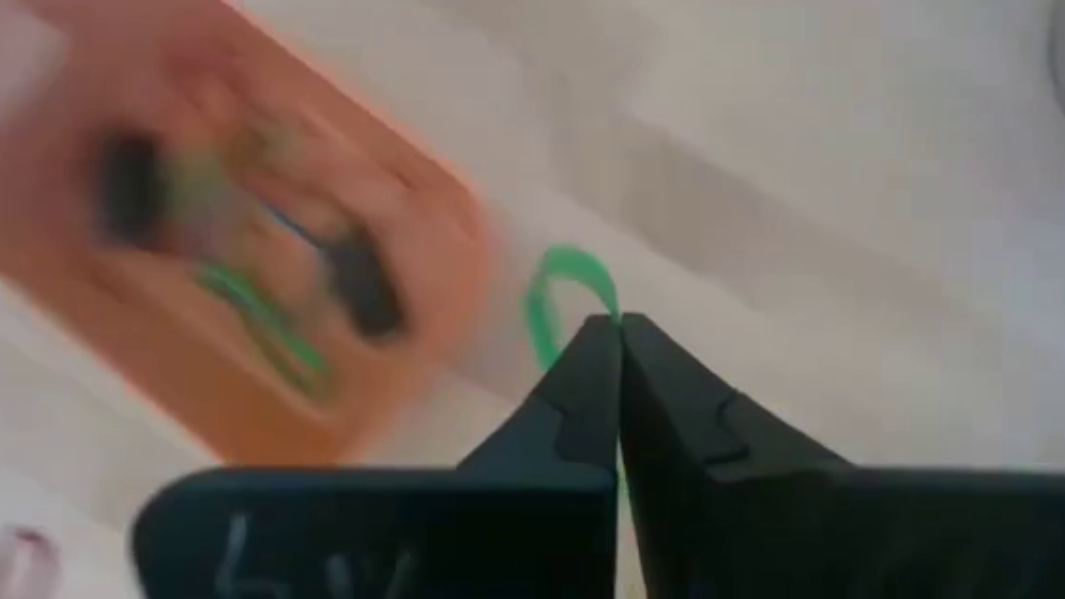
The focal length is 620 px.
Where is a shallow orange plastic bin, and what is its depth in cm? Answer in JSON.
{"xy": [150, 29], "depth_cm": 26.8}
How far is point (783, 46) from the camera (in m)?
0.28
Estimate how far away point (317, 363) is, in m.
0.27
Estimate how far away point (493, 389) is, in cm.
27.5
